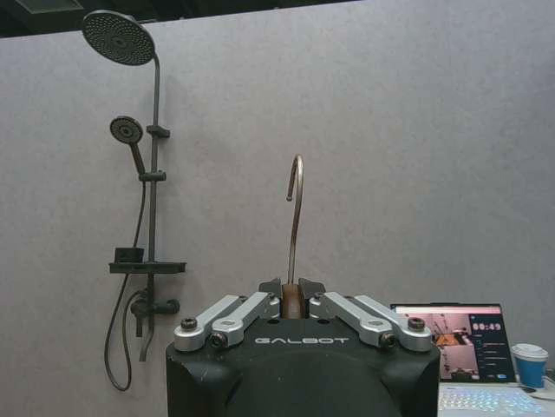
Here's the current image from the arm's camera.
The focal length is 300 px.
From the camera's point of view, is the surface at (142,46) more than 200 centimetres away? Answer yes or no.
no

